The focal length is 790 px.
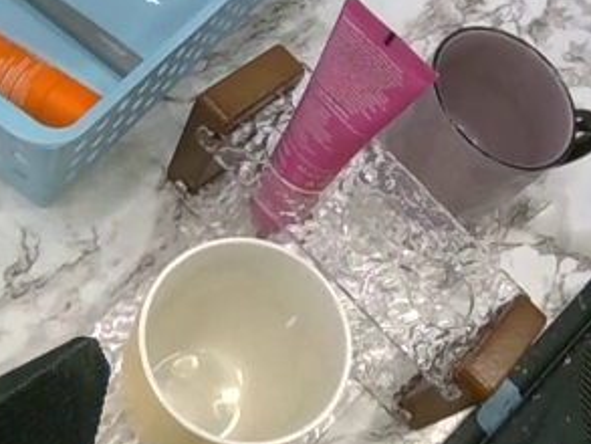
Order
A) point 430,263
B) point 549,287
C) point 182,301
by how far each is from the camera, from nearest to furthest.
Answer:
point 182,301, point 430,263, point 549,287

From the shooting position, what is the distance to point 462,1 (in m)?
0.572

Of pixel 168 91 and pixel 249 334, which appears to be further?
pixel 168 91

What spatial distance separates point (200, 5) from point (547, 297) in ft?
0.906

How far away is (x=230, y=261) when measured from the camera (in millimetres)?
317

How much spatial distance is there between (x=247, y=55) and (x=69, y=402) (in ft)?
1.214

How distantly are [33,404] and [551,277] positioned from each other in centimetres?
41.8

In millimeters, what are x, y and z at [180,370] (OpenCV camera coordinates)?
(-54, 71, 379)

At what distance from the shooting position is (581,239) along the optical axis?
1.677 feet

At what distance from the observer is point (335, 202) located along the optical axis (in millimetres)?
381

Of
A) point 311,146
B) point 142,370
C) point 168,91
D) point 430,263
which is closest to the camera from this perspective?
point 142,370

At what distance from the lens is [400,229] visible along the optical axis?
383mm

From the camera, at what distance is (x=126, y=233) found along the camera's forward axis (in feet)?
1.342

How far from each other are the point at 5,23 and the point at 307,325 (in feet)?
0.789

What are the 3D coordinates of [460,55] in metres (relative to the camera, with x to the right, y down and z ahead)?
(0.092, -0.092, 0.436)

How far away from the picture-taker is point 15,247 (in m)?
0.388

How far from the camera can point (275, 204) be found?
380 mm

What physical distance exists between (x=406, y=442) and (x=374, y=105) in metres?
0.187

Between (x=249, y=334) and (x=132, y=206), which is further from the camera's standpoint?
(x=132, y=206)

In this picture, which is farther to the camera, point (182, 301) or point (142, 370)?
point (182, 301)

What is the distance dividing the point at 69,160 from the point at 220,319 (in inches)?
3.85

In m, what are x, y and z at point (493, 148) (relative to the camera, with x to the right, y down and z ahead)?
(0.119, -0.044, 0.470)

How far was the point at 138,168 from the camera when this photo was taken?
42.7 cm
